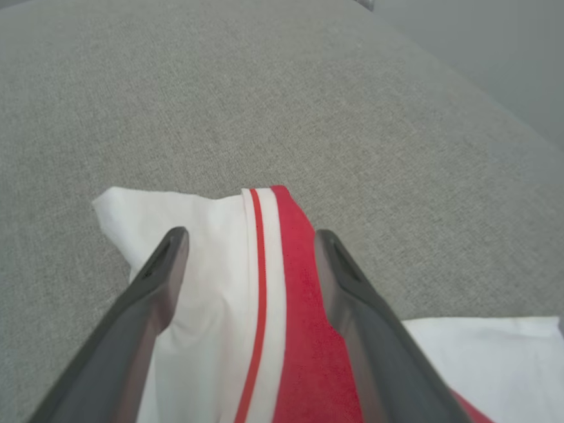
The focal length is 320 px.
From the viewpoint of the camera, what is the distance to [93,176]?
18.7cm

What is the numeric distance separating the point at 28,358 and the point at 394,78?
305 millimetres

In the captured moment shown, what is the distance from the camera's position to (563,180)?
0.231m

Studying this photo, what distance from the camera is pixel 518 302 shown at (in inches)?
6.79

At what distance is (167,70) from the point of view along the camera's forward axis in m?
0.243

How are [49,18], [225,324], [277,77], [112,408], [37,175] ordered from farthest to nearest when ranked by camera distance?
1. [49,18]
2. [277,77]
3. [37,175]
4. [225,324]
5. [112,408]

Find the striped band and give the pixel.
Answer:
[262, 300]

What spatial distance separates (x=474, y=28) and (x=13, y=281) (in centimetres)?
62.0

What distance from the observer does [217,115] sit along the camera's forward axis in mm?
220

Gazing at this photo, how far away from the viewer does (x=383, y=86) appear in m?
0.257

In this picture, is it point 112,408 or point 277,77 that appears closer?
point 112,408

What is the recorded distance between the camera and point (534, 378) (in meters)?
0.152

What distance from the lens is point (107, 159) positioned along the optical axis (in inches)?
7.67

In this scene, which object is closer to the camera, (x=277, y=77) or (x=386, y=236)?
(x=386, y=236)

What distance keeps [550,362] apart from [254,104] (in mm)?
218

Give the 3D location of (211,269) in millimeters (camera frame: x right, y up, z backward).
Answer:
(-33, -27, -146)

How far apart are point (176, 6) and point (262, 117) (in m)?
0.187

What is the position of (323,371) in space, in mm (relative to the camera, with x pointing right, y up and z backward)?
(17, -65, -132)

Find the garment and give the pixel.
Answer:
(214, 338)
